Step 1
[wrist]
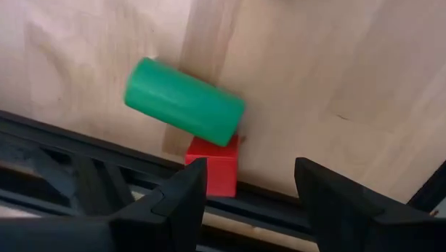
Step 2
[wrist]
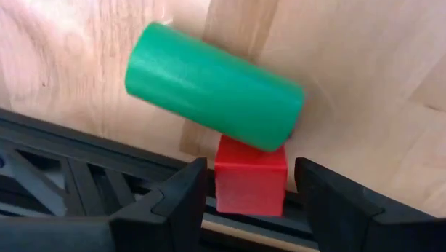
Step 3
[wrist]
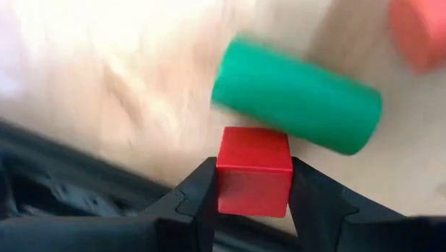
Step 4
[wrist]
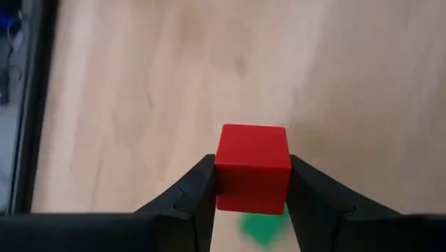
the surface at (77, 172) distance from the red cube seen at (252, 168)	0.274 m.
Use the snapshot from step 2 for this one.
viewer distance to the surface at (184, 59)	0.076 m.
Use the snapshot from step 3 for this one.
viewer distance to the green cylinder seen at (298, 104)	0.082 m.
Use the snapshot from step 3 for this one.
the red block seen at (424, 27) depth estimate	0.072 m.
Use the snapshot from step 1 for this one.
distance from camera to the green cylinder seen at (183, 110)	0.121 m.
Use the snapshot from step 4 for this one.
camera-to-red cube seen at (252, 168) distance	0.090 m.
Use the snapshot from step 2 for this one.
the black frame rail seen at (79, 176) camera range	0.107 m.
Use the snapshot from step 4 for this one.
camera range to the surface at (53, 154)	0.304 m.
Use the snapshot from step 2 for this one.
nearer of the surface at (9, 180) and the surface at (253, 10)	The surface at (253, 10).
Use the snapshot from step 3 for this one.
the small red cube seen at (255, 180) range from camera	0.091 m.
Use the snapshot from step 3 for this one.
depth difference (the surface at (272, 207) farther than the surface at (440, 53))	0.025 m.
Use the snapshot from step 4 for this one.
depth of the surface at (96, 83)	0.263 m.
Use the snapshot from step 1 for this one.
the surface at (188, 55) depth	0.137 m.
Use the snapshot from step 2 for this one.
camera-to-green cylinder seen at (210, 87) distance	0.077 m.
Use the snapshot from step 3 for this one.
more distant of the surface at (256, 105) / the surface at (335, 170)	The surface at (335, 170).
